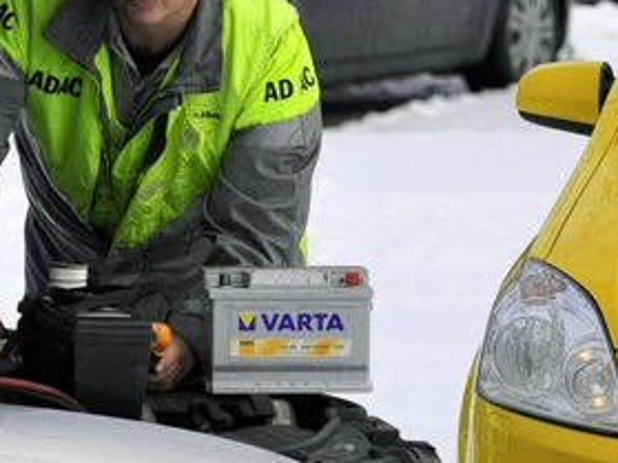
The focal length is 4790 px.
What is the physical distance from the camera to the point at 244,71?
7.63 metres

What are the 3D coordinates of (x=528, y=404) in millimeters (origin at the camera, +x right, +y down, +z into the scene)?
(354, 279, 7727)

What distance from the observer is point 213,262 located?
7.65 meters

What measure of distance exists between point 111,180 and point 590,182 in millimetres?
924

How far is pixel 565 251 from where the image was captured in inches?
312

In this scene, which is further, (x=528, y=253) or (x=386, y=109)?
(x=386, y=109)

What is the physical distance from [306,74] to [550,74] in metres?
1.49

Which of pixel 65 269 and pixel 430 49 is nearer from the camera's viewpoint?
pixel 65 269

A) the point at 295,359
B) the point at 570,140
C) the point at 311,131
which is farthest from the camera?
the point at 570,140

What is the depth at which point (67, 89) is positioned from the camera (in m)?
7.75

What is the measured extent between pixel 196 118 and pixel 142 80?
116 millimetres

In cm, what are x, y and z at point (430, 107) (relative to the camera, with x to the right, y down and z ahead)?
(53, -54, 2096)

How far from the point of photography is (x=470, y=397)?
8.12m

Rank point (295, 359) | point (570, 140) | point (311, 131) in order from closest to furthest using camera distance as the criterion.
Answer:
point (295, 359)
point (311, 131)
point (570, 140)

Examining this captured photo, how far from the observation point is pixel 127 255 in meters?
7.83

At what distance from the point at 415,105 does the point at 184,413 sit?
574 inches

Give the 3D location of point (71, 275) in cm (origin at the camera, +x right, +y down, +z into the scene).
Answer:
(-34, 6, 678)

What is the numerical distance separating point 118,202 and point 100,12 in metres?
0.36

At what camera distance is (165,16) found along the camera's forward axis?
7.59 meters

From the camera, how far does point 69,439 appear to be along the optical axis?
18.9 feet

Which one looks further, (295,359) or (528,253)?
(528,253)

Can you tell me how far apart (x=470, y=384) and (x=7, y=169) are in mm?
9713

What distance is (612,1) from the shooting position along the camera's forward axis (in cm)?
2906
